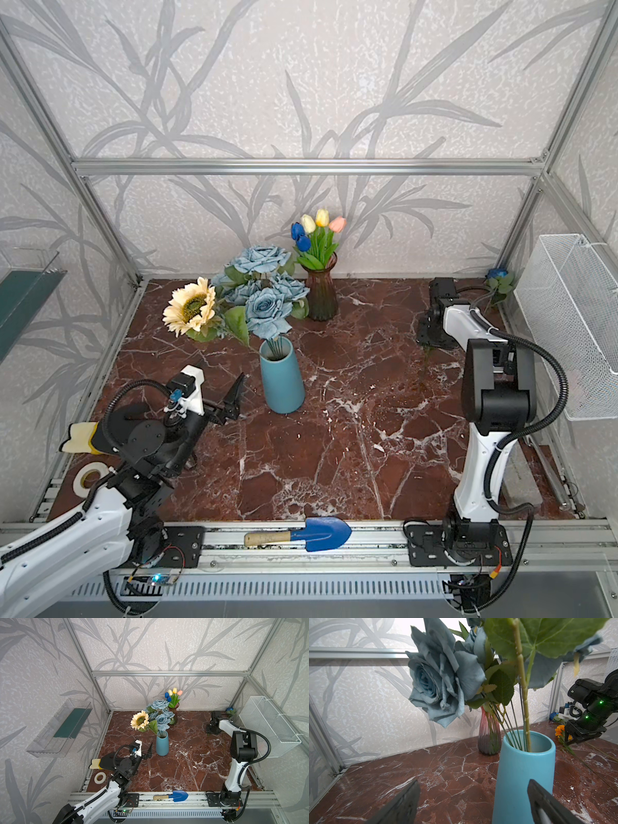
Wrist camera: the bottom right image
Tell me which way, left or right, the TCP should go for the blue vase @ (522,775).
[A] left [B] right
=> [B] right
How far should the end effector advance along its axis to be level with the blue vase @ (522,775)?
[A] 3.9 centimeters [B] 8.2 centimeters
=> [A] 3.9 centimeters
